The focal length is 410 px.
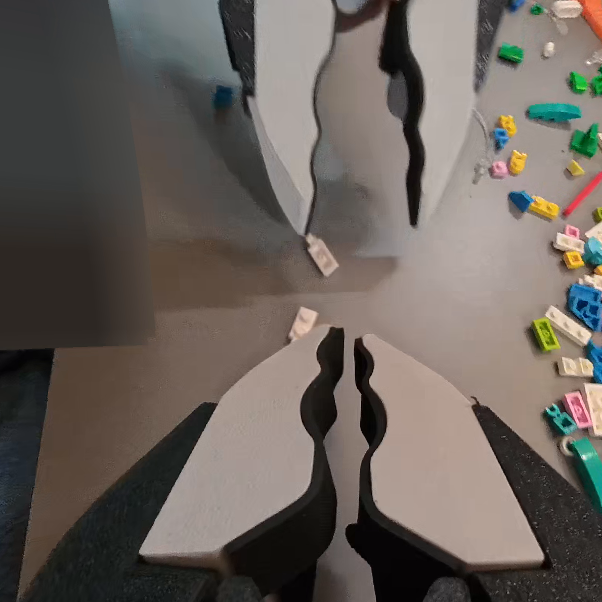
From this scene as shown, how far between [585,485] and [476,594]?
14.3cm

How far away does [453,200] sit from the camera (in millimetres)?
231

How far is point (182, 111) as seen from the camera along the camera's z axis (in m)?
0.249

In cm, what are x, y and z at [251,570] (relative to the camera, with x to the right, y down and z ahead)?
(-0.8, 4.3, 6.0)

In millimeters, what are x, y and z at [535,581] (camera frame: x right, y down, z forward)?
(35, 41, 51)

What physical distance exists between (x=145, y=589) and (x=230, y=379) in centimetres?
11.6

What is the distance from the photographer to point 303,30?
0.158 meters

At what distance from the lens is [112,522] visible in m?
0.066

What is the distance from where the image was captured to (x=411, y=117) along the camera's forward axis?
0.178 metres

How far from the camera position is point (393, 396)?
0.303ft

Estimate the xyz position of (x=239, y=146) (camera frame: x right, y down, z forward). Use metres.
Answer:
(-0.030, -0.079, 0.239)

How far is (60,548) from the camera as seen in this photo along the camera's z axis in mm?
63

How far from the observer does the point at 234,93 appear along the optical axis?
259mm

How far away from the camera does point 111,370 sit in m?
0.171
